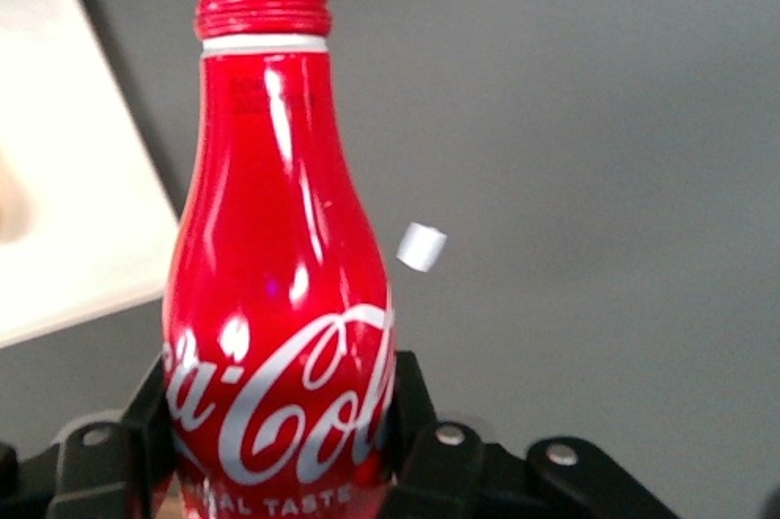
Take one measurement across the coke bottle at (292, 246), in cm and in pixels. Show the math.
Actual span ≈ 4.0 cm
Edge pixels: (176, 246), (376, 246)
Span in the image = 376 - 176 = 200 px
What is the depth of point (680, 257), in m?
0.407
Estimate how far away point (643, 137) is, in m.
0.384
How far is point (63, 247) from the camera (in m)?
0.402
